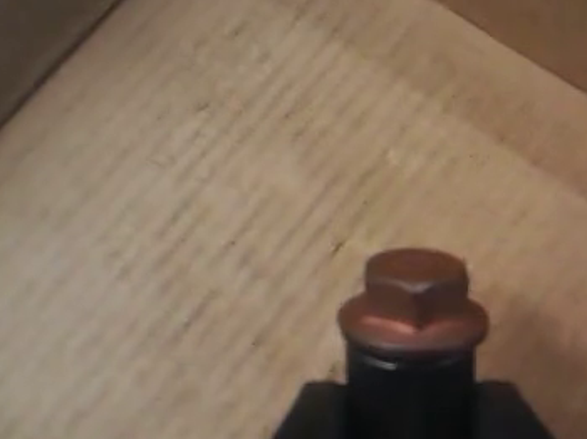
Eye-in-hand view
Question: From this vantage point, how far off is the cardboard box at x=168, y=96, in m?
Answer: Close to 0.173 metres.

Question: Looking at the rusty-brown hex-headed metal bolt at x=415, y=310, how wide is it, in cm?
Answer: Somewhere near 1.7 centimetres.

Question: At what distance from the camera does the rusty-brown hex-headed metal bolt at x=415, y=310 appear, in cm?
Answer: It's 10.2 centimetres away.

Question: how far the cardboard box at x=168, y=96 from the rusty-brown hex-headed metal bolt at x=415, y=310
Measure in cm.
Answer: Estimated: 9.5 centimetres.

